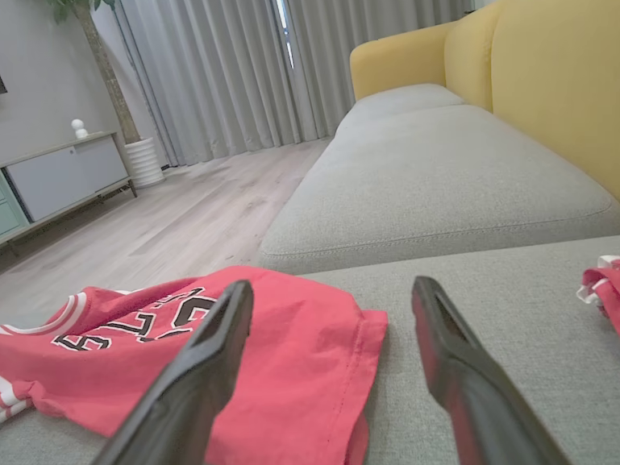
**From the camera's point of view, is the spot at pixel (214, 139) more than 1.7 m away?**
yep

